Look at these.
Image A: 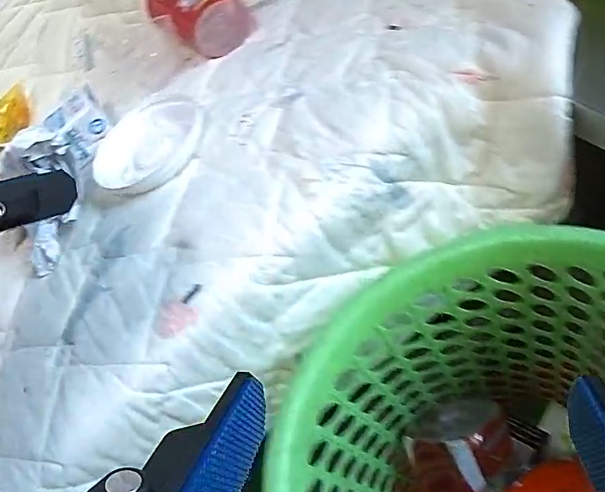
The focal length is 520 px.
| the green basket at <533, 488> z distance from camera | 27.1 cm |
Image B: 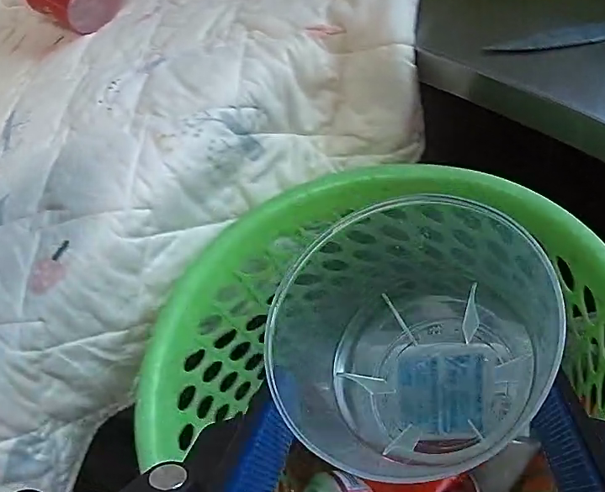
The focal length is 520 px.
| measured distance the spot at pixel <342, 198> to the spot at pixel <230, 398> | 14.7 cm |
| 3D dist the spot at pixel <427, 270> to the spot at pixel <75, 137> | 30.0 cm |
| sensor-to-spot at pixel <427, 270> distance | 12.7 cm |
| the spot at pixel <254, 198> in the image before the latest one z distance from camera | 31.4 cm |
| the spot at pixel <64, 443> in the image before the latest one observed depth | 26.9 cm |
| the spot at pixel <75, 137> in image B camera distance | 33.9 cm |
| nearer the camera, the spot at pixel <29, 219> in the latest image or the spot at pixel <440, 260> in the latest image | the spot at pixel <440, 260> in the latest image |
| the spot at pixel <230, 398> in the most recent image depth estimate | 32.8 cm |
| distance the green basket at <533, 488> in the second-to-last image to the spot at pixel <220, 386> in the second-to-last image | 20.2 cm |
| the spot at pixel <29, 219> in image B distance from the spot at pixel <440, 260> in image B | 28.6 cm |
